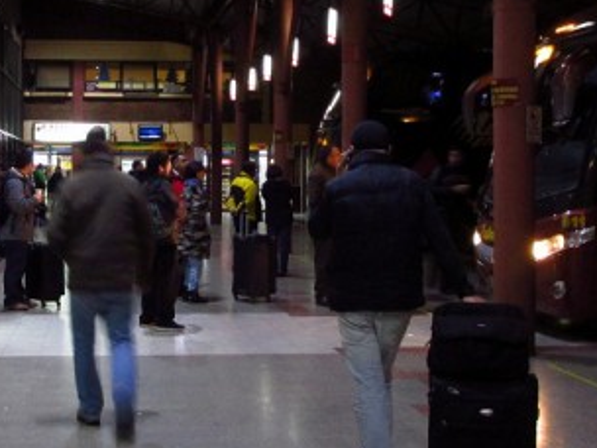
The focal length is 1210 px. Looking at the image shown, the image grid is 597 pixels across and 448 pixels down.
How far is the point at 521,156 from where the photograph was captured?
1147 centimetres

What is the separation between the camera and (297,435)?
7860 millimetres

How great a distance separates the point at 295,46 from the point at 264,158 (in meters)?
30.9

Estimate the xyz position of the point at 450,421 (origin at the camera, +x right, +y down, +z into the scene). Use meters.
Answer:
(0.71, 0.93, 5.77)

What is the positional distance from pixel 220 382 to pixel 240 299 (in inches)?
253

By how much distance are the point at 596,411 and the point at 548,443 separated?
1.20 metres

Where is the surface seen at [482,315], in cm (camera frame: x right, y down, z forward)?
(86, 43, 583)

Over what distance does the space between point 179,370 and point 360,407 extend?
4.34 m

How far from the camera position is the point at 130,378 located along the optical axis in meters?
7.63

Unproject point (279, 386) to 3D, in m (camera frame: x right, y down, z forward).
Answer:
(-0.15, 1.29, 9.65)

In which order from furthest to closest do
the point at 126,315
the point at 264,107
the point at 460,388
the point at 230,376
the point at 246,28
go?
1. the point at 264,107
2. the point at 246,28
3. the point at 230,376
4. the point at 126,315
5. the point at 460,388

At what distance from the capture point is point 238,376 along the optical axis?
33.0ft

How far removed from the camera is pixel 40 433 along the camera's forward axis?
25.4ft

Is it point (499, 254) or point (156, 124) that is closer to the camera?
point (499, 254)

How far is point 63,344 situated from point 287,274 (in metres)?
9.13

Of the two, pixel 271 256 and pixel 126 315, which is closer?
pixel 126 315

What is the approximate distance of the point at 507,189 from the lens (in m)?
11.5

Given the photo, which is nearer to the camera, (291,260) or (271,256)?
(271,256)

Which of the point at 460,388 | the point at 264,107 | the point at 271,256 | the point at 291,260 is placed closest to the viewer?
the point at 460,388

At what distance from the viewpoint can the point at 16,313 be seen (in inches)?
559

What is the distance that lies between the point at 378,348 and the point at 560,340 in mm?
7018

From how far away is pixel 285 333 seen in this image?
1290 centimetres

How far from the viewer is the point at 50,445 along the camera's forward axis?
741cm
